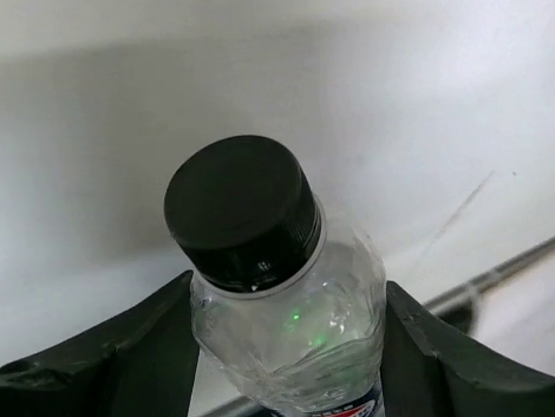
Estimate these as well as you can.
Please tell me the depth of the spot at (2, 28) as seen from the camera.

Around 10.0 centimetres.

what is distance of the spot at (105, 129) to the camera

Approximately 12.1 centimetres.

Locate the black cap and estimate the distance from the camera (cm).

(240, 209), 9.6 centimetres

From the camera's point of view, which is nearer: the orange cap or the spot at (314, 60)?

I don't see an orange cap.

